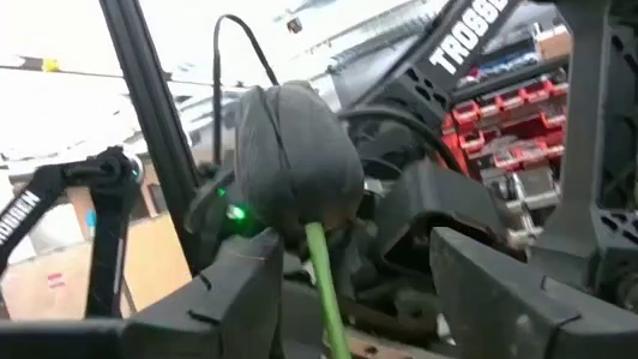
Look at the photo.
Query: Depth to the green stem at (329, 294), please.
Result: 10.3 cm
Query: Please tell me the depth of pixel (607, 127) as seen from the camera.
Result: 29.2 cm
Query: Depth check: is the bud at (294, 162) in front of pixel (363, 347) from the camera's point of view? True or false?
Result: True
Query: i need the depth for pixel (293, 215)
Result: 10.6 cm
Query: the depth at pixel (324, 209)?
Result: 10.7 cm
Query: Out of pixel (417, 241) and pixel (263, 181), which one is the farther away?
Result: Pixel (417, 241)
Query: From the camera, how far is pixel (626, 181)?
Result: 29.1 cm
Query: Determine the distance from the bud at (294, 162) to pixel (417, 241).
Result: 9.8 cm
